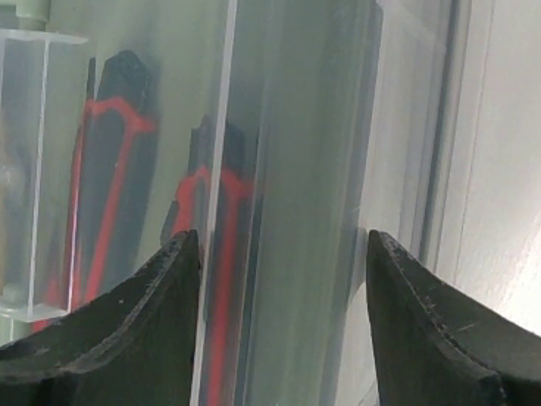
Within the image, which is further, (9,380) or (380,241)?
(380,241)

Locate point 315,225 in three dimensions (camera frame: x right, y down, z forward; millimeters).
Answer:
(12, 6, 152)

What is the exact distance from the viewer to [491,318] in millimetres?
89

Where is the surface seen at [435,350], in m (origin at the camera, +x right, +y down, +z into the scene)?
(0.022, 0.020, 0.078)

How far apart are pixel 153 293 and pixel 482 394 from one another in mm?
60

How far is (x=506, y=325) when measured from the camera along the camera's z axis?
0.285 ft

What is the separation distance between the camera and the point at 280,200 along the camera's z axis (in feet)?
0.50

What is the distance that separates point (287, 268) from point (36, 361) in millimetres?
88

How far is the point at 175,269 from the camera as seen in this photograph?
0.12 meters

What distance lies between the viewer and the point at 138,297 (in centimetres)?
10.0

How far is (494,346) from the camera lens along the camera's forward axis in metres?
0.08

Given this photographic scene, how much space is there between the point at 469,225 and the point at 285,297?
0.19 m

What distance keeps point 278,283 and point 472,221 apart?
0.621ft

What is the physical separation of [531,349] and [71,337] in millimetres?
63

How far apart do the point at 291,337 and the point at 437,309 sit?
68 mm

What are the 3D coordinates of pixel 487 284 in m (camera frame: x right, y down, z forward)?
(0.119, 0.044, 0.312)

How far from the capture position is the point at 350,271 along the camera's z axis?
0.15m

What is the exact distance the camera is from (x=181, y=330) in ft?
0.38

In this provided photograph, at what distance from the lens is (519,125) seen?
0.29 metres
